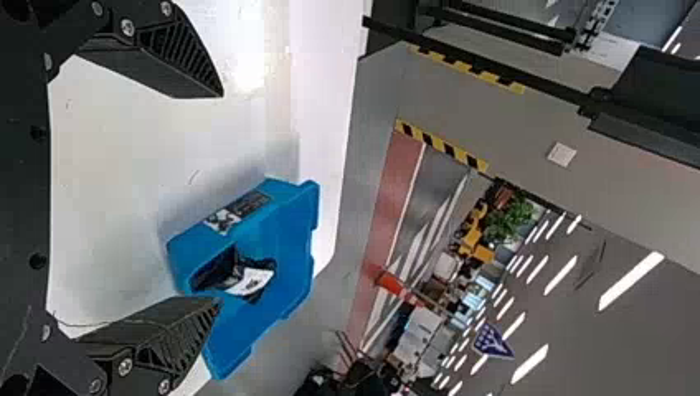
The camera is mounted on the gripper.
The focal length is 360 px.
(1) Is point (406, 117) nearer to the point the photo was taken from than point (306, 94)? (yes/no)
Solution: no
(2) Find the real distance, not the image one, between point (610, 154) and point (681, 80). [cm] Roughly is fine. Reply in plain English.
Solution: The real-world distance between point (610, 154) and point (681, 80) is approximately 91 centimetres.
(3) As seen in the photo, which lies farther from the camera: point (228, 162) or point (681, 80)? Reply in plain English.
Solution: Of the two, point (228, 162) and point (681, 80), the farther is point (681, 80).
